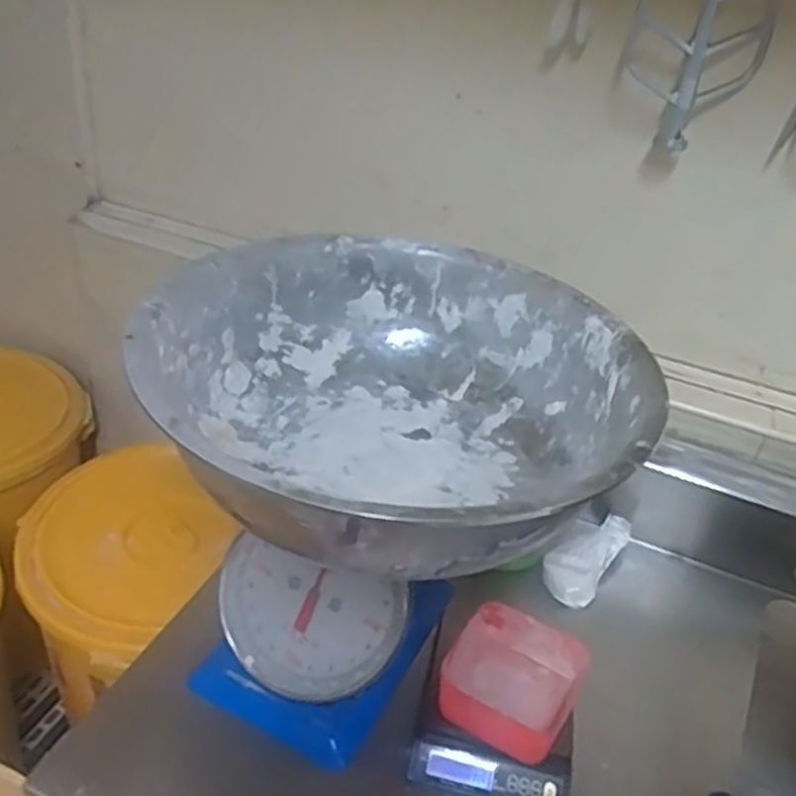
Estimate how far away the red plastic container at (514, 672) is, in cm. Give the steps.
Edges: (447, 652), (570, 713)
Actual size ≈ 14.1 cm
Size in pixels = √((570 - 447)² + (713 - 652)²) = 137 px
Focal length ≈ 790 px
Depth = focal length · actual size / size in pixels = 790 · 14.1 / 137 = 81.3 cm
